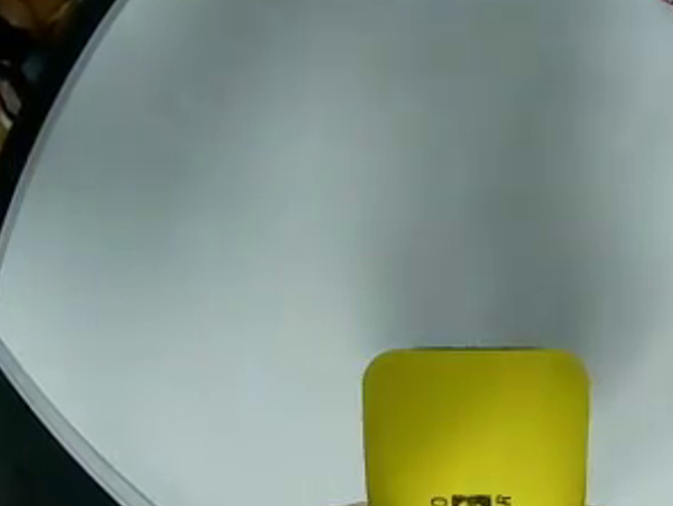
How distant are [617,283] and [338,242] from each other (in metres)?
0.109

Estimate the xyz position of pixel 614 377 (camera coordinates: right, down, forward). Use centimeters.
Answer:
(10.0, 4.5, 15.0)

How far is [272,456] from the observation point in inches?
7.54

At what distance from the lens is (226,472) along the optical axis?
198 millimetres

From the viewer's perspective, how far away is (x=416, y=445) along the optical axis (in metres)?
0.093

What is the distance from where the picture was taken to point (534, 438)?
86 mm

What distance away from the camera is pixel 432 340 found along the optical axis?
0.175 metres

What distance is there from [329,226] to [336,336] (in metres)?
0.044

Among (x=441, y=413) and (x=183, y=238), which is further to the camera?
(x=183, y=238)

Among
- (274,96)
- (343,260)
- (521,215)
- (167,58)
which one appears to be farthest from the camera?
(167,58)

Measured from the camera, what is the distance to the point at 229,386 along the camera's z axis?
20.2 cm

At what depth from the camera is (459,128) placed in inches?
7.24

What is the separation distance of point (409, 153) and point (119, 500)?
23.0 cm

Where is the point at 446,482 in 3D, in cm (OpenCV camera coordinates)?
(2.1, 4.7, 8.9)

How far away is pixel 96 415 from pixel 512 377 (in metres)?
0.229

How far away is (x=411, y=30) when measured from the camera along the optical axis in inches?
7.80

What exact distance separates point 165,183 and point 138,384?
9.7 cm

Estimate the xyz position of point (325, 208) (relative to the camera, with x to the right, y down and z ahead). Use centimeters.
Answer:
(-0.5, -1.8, 19.8)

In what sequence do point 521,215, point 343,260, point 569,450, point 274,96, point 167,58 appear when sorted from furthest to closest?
point 167,58, point 274,96, point 343,260, point 521,215, point 569,450

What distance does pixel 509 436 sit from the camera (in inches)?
3.45

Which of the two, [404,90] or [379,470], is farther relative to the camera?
[404,90]

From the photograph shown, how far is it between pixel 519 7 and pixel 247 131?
0.436ft

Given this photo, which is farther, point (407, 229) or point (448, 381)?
point (407, 229)
